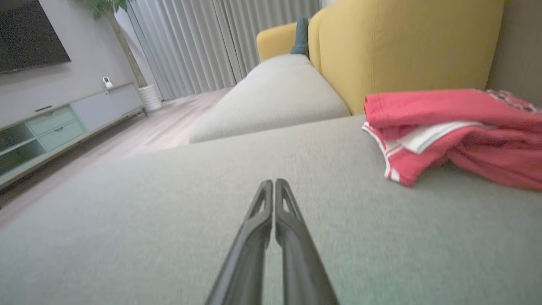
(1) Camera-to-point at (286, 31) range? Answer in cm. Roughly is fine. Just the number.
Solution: 247
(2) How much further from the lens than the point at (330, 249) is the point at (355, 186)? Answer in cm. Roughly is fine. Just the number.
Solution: 5
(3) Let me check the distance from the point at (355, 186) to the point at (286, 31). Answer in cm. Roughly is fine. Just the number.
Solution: 279
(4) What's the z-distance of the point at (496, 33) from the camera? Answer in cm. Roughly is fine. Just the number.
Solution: 44
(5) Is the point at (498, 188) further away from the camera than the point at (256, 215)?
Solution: Yes.
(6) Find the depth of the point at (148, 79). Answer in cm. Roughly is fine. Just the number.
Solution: 361
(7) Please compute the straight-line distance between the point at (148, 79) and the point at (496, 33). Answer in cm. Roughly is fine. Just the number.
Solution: 433
